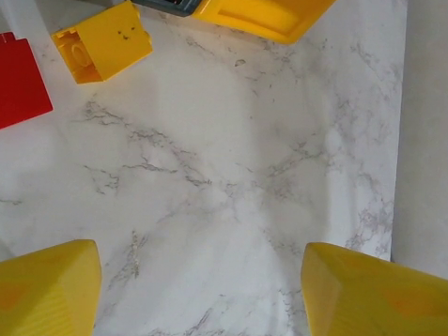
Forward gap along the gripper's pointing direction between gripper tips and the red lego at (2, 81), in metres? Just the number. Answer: 0.098
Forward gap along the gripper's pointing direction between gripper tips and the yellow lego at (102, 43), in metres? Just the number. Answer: 0.125
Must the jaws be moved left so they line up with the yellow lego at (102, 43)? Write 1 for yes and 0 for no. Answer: 1
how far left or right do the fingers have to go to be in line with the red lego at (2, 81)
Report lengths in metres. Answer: left 0.097
